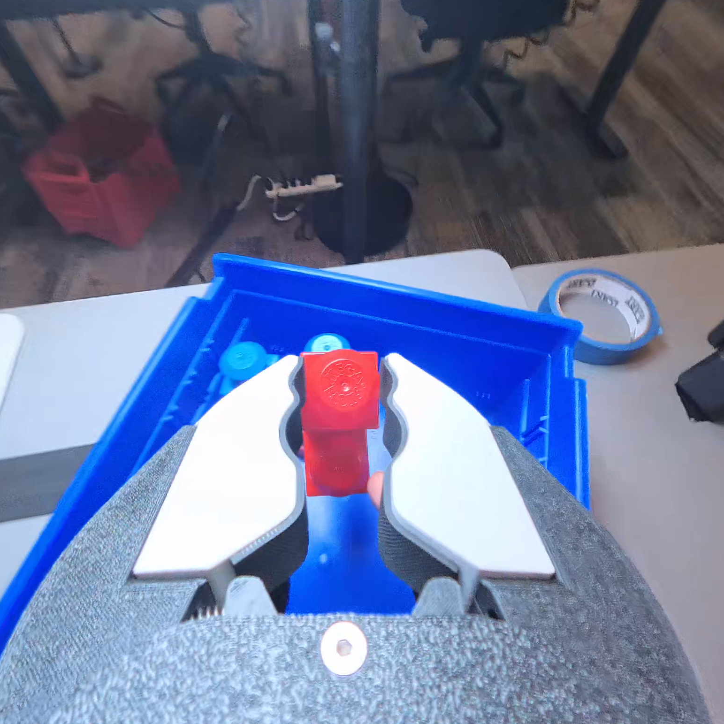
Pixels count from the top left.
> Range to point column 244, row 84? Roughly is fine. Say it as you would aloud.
one hundred ninety-eight centimetres
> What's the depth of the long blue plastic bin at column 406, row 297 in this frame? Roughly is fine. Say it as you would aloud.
twenty-two centimetres
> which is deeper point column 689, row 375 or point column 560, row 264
point column 560, row 264
